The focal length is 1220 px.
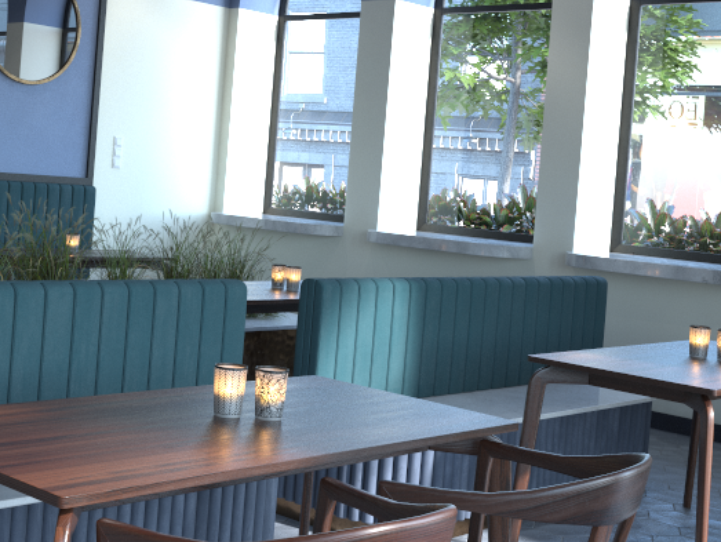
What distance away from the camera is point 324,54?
9.92 m

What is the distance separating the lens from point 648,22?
8144 mm

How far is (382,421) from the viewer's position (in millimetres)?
3033

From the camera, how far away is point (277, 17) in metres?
10.2

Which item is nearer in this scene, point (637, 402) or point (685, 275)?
point (637, 402)

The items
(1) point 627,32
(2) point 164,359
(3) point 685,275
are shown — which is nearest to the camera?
(2) point 164,359

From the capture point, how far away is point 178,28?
9.51 metres

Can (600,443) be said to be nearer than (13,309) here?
No

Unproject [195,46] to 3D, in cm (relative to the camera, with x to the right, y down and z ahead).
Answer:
(-133, -180, 967)

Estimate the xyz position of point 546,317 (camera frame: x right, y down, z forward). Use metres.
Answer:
(0.87, 0.22, 5.92)

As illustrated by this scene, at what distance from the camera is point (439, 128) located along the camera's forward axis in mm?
9209

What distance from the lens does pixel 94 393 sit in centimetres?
386

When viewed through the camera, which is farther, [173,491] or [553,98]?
[553,98]

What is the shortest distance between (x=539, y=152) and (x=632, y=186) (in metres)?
0.74

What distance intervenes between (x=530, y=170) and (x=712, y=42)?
151 cm

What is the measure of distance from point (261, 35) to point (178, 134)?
3.83 ft

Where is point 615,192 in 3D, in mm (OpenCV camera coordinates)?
(1681, -528, 8292)

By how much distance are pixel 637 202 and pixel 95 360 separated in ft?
17.0

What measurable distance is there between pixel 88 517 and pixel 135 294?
821mm

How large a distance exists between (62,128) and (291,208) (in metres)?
2.19

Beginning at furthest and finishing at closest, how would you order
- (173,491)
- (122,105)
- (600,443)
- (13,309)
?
(122,105) → (600,443) → (13,309) → (173,491)

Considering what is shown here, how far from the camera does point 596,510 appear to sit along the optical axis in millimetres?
2561

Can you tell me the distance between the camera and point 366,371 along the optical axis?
16.1ft
